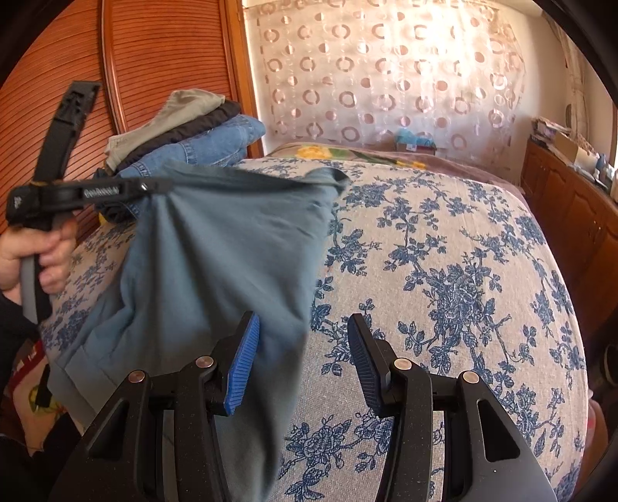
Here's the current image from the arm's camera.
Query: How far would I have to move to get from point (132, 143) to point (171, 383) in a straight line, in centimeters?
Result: Approximately 32.7 cm.
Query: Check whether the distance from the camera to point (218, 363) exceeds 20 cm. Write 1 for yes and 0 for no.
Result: 0
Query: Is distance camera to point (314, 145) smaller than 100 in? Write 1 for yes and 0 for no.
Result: 1
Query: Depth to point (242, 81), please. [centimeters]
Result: Point (242, 81) sits about 104.0 cm away.
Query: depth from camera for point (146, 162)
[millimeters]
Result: The camera is 244 mm from point (146, 162).
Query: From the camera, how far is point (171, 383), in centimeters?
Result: Approximately 6.6 cm.
